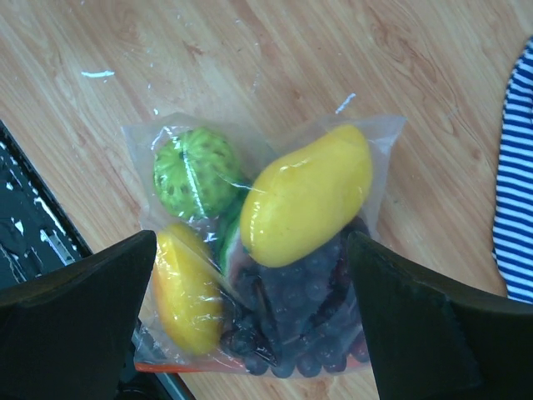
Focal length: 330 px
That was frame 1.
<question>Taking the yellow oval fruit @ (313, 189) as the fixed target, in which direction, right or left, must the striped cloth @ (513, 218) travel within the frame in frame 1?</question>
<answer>Left</answer>
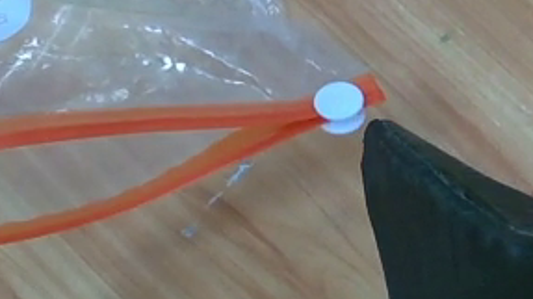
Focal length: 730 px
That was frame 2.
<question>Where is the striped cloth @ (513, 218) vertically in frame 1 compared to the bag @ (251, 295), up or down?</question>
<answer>Up</answer>
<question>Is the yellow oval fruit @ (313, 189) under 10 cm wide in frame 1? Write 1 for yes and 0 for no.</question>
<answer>1</answer>
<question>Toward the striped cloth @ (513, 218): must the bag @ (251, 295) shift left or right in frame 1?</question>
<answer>Right</answer>
